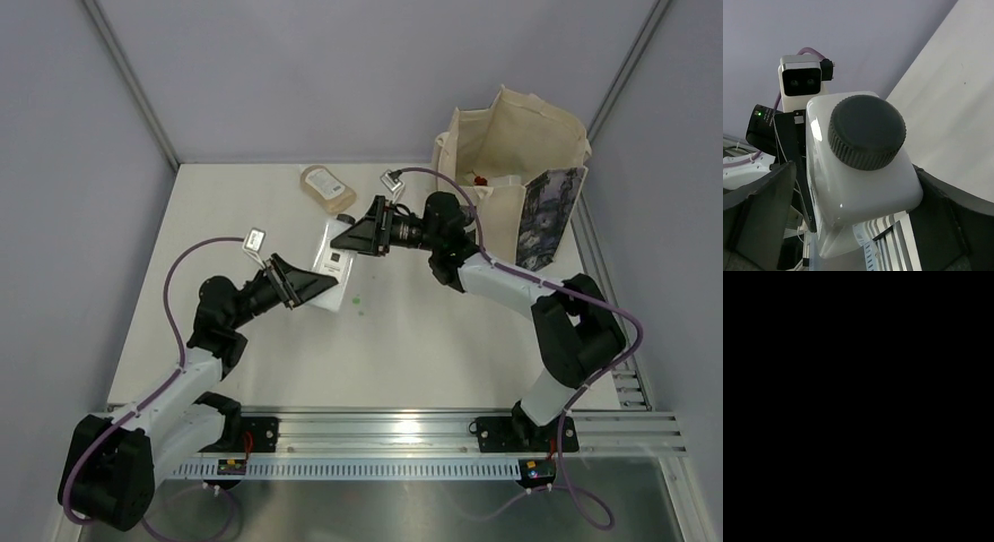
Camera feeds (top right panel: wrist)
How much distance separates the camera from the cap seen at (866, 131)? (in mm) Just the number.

97

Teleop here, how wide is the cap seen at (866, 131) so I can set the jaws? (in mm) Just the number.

34

